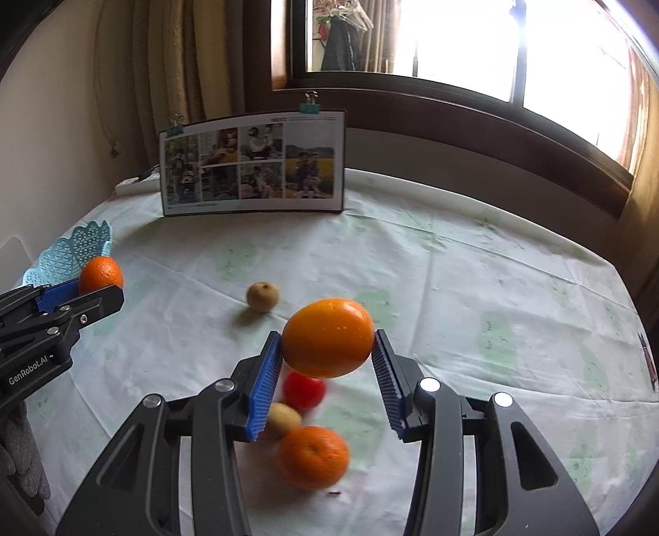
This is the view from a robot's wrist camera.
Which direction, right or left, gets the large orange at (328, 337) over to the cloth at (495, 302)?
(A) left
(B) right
(B) right

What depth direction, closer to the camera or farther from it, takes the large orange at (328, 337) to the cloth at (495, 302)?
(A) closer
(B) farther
(B) farther

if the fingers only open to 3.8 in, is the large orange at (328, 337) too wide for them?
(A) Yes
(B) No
(B) No

